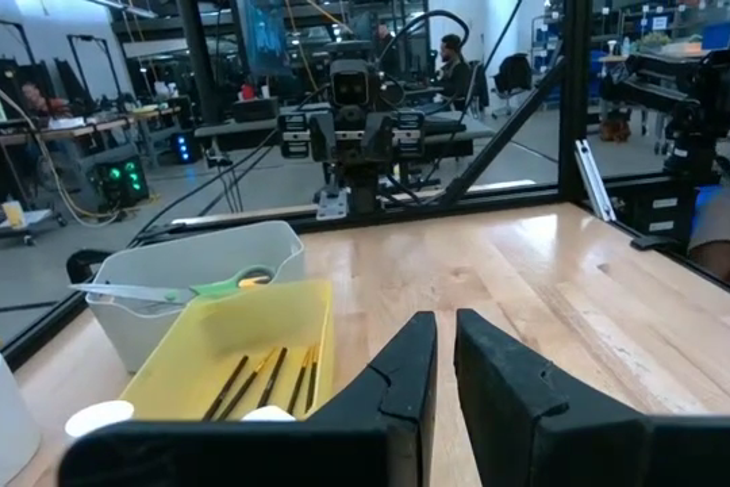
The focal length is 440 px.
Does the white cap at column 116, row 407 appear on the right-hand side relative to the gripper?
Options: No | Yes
No

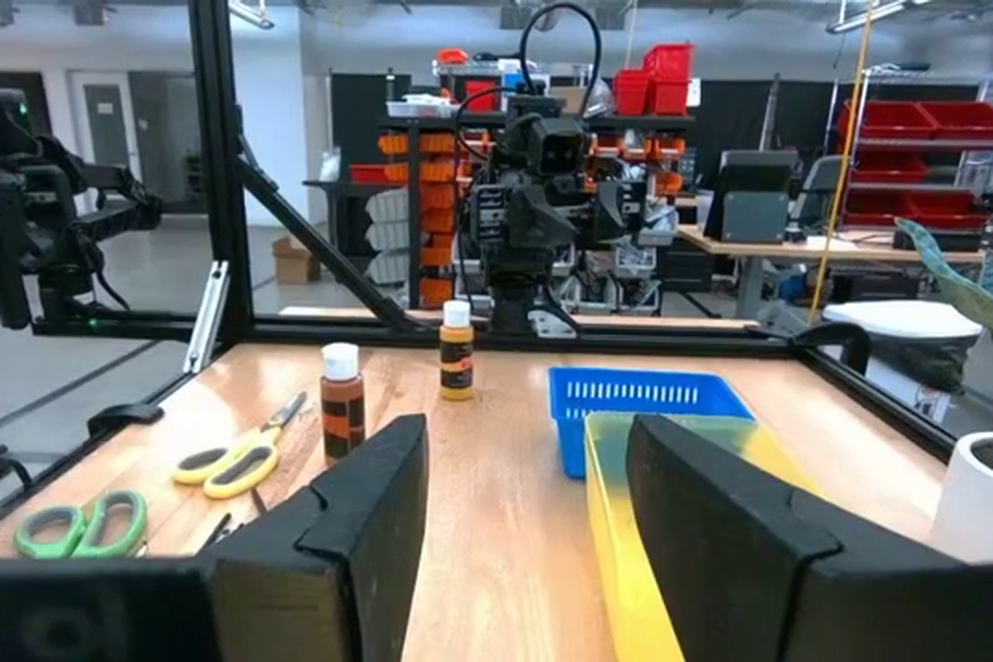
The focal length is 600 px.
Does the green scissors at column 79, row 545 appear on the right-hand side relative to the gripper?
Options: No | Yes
No

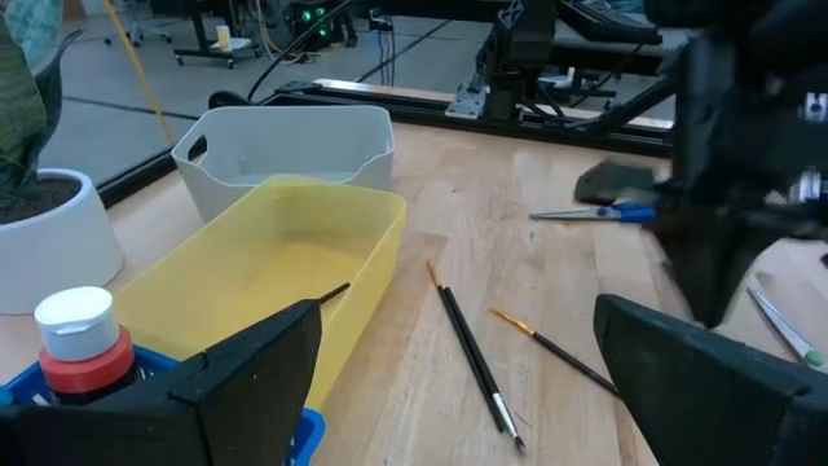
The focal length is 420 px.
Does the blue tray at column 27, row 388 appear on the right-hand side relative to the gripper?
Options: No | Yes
No

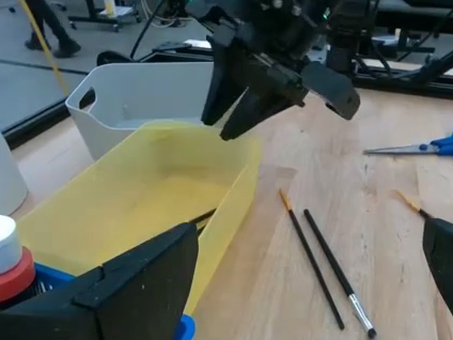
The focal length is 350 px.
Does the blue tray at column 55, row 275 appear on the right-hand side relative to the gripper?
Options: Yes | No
No

